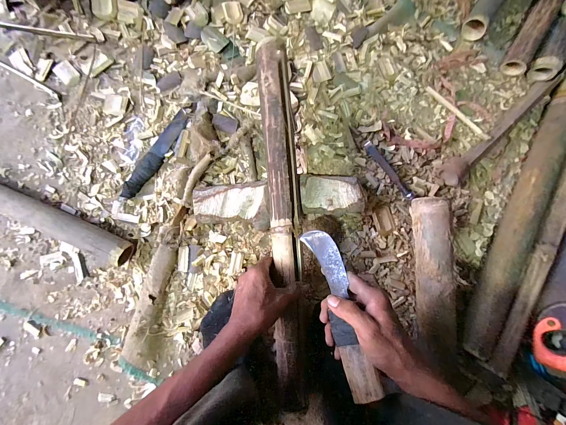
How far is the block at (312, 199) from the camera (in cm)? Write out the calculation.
Edge pixels: (193, 213), (363, 192)
True size across the line of sight: about 33.7 cm
Apparent size = sqrt((363 - 193)^2 + (213 - 192)^2) = 171 px
Focal length: about 260 px
Depth = focal length * true size / apparent size = 260 * 33.7 / 171 = 51.2 cm
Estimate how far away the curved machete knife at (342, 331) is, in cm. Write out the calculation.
Edge pixels: (314, 230), (372, 402)
True size across the line of sight: about 26.2 cm
Apparent size = sqrt((372 - 314)^2 + (402 - 230)^2) = 182 px
Depth = focal length * true size / apparent size = 260 * 26.2 / 182 = 37.4 cm
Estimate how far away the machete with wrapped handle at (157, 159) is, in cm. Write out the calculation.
Edge pixels: (189, 113), (120, 197)
True size across the line of sight: about 22.5 cm
Apparent size = sqrt((189 - 120)^2 + (197 - 113)^2) = 109 px
Depth = focal length * true size / apparent size = 260 * 22.5 / 109 = 53.7 cm
